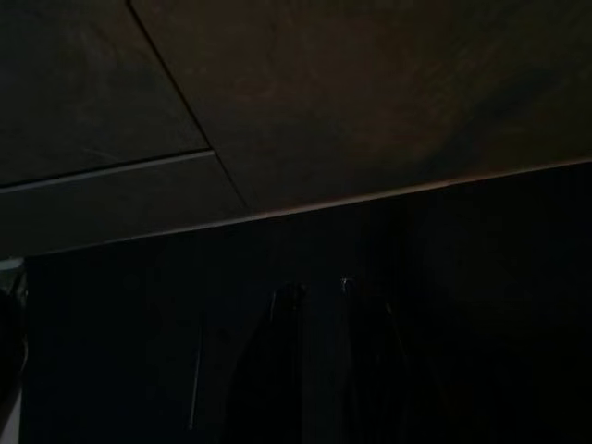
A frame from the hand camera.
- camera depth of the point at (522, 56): 337 millimeters
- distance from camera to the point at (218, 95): 319 millimeters
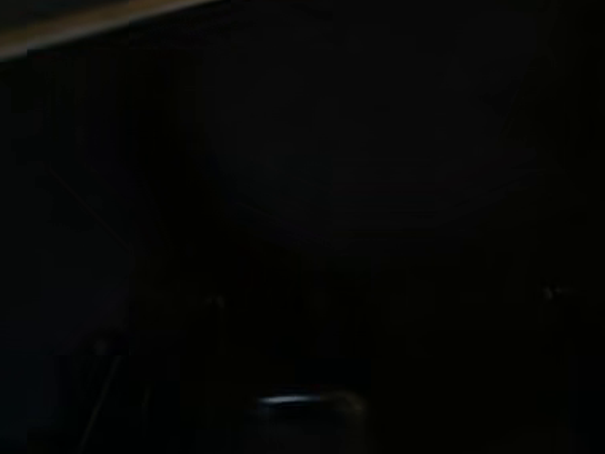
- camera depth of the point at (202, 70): 697 millimeters
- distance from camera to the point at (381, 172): 689 millimeters
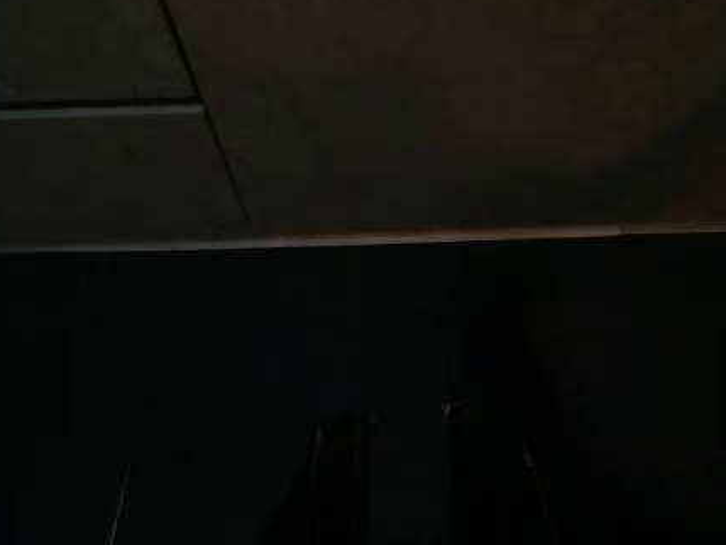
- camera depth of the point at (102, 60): 351 millimeters
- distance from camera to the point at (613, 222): 661 millimeters
